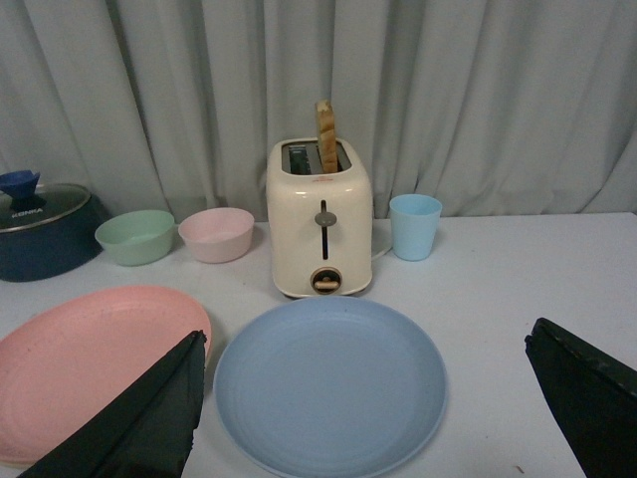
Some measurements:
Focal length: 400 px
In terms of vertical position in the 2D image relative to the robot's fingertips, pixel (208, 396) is further down.
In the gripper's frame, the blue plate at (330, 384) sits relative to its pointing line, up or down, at 0.26 metres down.
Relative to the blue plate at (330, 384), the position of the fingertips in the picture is higher.
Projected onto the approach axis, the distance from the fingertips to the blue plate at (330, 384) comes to 0.20 metres.
